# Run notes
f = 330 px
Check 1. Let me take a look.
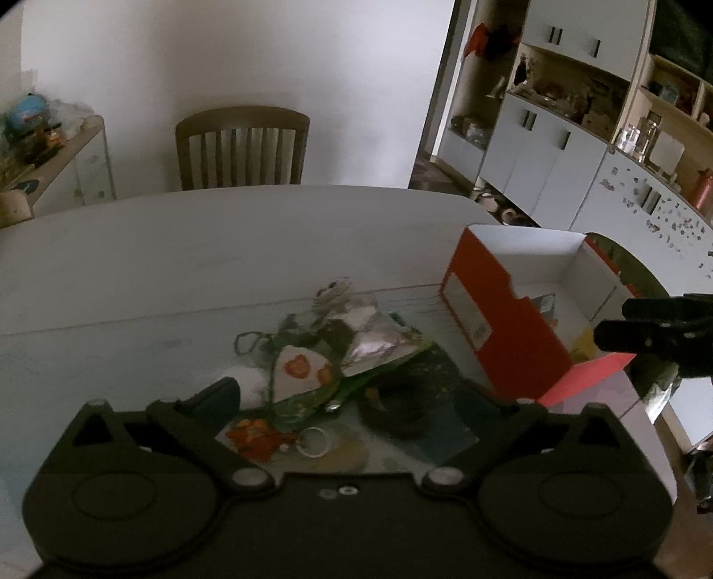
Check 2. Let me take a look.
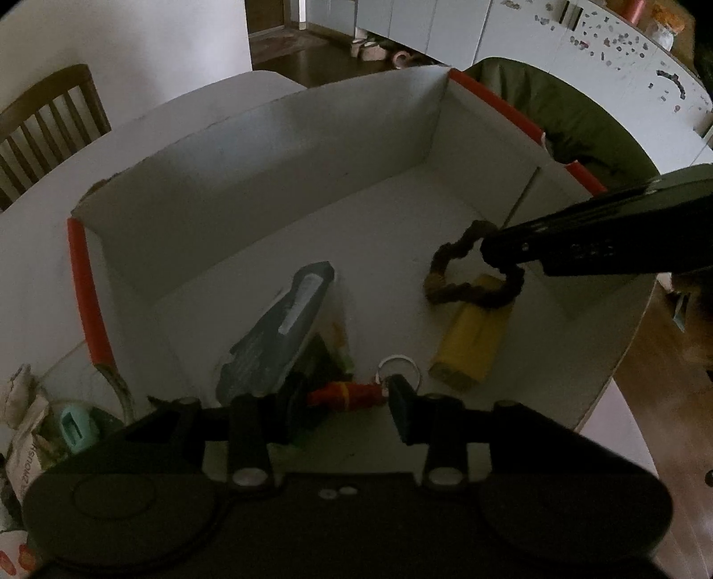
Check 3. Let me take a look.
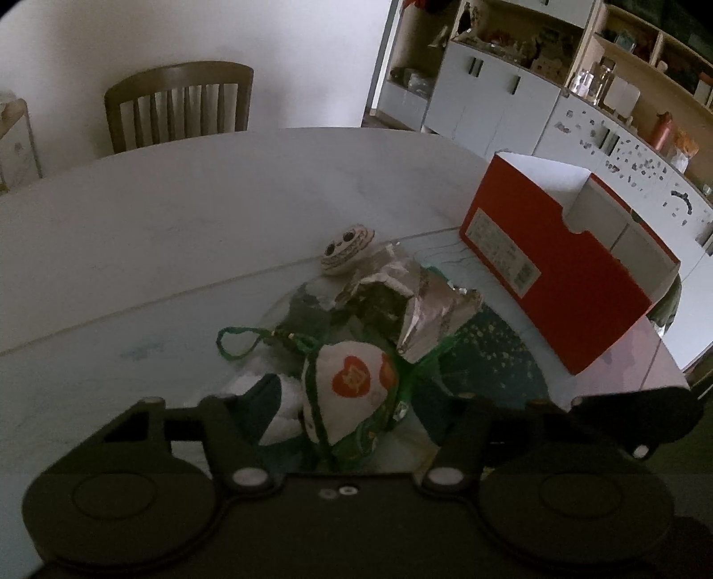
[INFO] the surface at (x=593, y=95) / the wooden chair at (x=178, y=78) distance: 208.6 centimeters
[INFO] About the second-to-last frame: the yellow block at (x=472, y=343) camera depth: 17.1 centimeters
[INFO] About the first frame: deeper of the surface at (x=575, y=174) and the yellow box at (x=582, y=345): the surface at (x=575, y=174)
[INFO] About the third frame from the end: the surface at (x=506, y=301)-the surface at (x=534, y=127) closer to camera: the surface at (x=506, y=301)
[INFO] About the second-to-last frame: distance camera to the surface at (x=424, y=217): 24.4 centimeters
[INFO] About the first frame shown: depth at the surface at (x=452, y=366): 34.1 centimeters
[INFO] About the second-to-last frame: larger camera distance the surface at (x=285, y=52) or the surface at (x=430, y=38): the surface at (x=285, y=52)
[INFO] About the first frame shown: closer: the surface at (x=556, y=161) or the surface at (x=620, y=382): the surface at (x=620, y=382)
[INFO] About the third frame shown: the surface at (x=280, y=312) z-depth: 23.2 centimeters
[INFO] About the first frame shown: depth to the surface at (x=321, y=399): 25.9 centimeters
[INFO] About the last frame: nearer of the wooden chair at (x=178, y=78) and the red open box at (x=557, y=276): the red open box
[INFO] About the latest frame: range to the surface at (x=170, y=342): 19.7 centimeters
